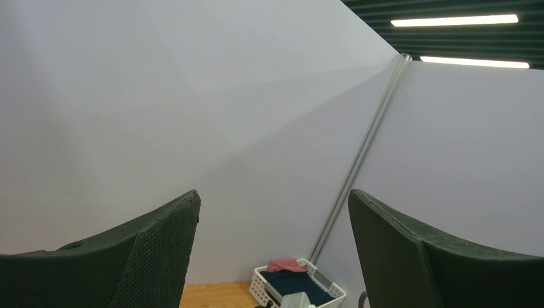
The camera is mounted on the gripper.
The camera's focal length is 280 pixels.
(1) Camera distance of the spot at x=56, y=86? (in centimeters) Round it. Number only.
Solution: 50
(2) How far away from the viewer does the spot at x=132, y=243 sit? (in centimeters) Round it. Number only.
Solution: 8
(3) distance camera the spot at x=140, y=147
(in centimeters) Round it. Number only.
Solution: 62
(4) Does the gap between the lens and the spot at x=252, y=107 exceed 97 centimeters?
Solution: no
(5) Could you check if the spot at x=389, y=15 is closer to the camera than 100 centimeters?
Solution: no
